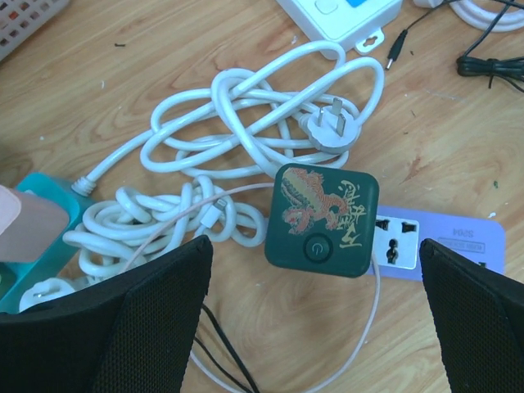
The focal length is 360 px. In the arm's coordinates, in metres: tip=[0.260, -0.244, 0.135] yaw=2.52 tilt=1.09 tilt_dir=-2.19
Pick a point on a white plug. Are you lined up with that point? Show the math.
White plug: at (330, 126)
Going straight down, the gripper lands at: (314, 250)
Error right in the picture ≈ 0.009 m
Error up in the picture ≈ 0.087 m
Picture right, in the arm's axes = (cos(yaw), sin(yaw)) = (cos(2.52), sin(2.52)) = (-0.813, 0.582)
Picture up, in the arm's axes = (-sin(yaw), cos(yaw)) = (-0.582, -0.813)
Move = error right · picture right + error up · picture up = 0.009 · (-0.813, 0.582) + 0.087 · (-0.582, -0.813) = (-0.058, -0.065) m
New position = tip + move = (0.260, -0.244) + (-0.058, -0.065) = (0.202, -0.309) m
Length of the move = √((-0.058)² + (-0.065)²) = 0.087 m
Lined up (within 0.02 m)? 0.087 ≥ 0.02, so no
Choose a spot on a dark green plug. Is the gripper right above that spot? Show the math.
Dark green plug: at (320, 235)
Going straight down, the gripper lands at: (314, 250)
Error right in the picture ≈ 0.003 m
Error up in the picture ≈ 0.008 m
Picture right, in the arm's axes = (cos(yaw), sin(yaw)) = (cos(2.52), sin(2.52)) = (-0.813, 0.582)
Picture up, in the arm's axes = (-sin(yaw), cos(yaw)) = (-0.582, -0.813)
Move = error right · picture right + error up · picture up = 0.003 · (-0.813, 0.582) + 0.008 · (-0.582, -0.813) = (-0.007, -0.005) m
New position = tip + move = (0.260, -0.244) + (-0.007, -0.005) = (0.253, -0.249) m
Length of the move = √((-0.007)² + (-0.005)²) = 0.009 m
Lined up (within 0.02 m)? 0.009 < 0.02, so yes
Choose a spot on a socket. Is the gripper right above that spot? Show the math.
Socket: at (472, 237)
Going straight down, the gripper lands at: (314, 250)
Error right in the picture ≈ 0.110 m
Error up in the picture ≈ 0.017 m
Picture right, in the arm's axes = (cos(yaw), sin(yaw)) = (cos(2.52), sin(2.52)) = (-0.813, 0.582)
Picture up, in the arm's axes = (-sin(yaw), cos(yaw)) = (-0.582, -0.813)
Move = error right · picture right + error up · picture up = 0.110 · (-0.813, 0.582) + 0.017 · (-0.582, -0.813) = (-0.099, 0.050) m
New position = tip + move = (0.260, -0.244) + (-0.099, 0.050) = (0.161, -0.194) m
Length of the move = √((-0.099)² + 0.050²) = 0.111 m
Lined up (within 0.02 m)? 0.111 ≥ 0.02, so no
